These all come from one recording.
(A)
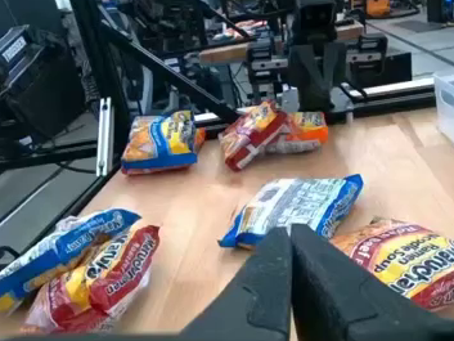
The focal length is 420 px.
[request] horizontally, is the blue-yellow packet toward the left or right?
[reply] left
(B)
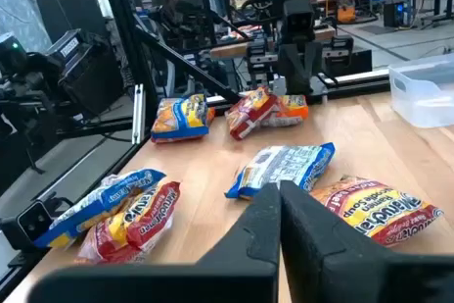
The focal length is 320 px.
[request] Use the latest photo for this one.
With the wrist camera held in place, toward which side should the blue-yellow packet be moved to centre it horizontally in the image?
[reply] right
